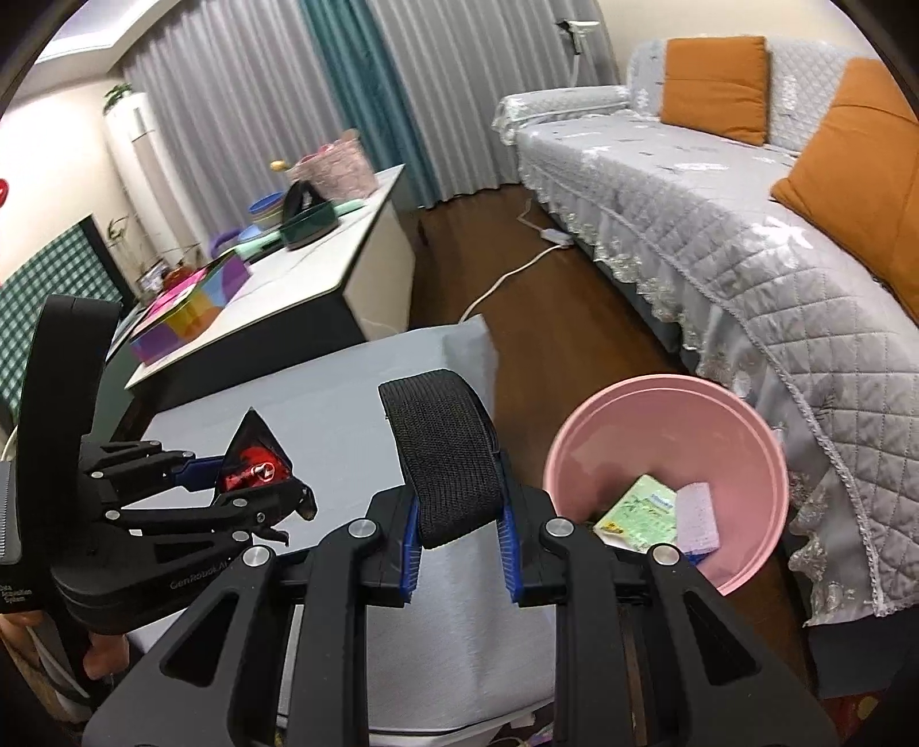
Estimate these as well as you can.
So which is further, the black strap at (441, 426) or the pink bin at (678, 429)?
The more distant is the pink bin.
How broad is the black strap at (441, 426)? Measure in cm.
About 3.0 cm.
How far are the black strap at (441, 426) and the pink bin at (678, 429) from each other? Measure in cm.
Approximately 38.1 cm.
